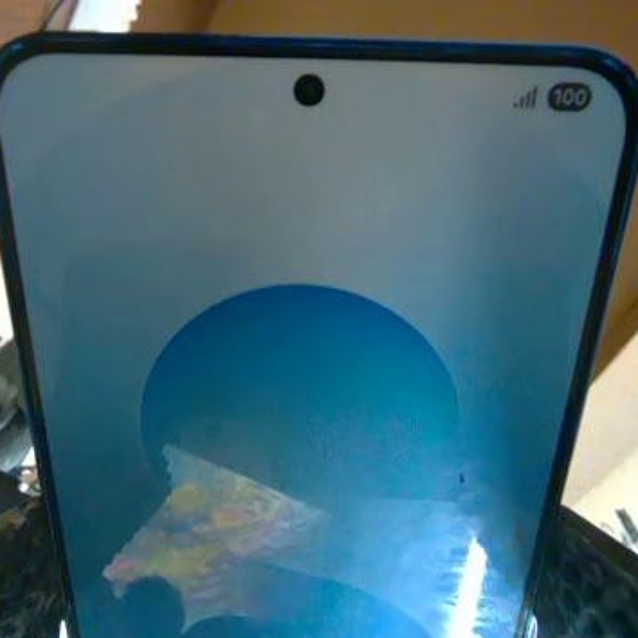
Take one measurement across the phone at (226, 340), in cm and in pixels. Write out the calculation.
Real size ≈ 7.7 cm
Endpoints: (17, 339), (596, 343)
Size in the image = √((596 − 17)² + (343 − 339)²) = 579 px
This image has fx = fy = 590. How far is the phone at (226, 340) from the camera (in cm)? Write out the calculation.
Distance = focal length × real size / size in the image = 590 × 7.7 / 579 = 7.8 cm
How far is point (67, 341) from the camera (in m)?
0.08
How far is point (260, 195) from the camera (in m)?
0.07
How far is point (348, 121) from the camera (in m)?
0.07
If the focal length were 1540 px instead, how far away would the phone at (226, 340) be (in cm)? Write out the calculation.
Distance = focal length × real size / size in the image = 1540 × 7.7 / 579 = 20.5 cm
